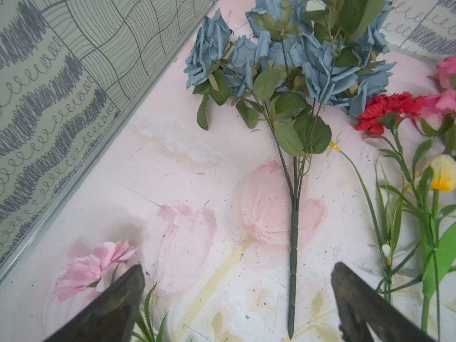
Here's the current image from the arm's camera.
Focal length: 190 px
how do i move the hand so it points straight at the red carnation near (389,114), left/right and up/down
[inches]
right: 7.9, then up: 1.2
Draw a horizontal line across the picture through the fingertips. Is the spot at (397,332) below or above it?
below
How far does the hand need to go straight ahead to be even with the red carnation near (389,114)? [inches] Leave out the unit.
7.5
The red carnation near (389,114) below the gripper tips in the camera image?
no
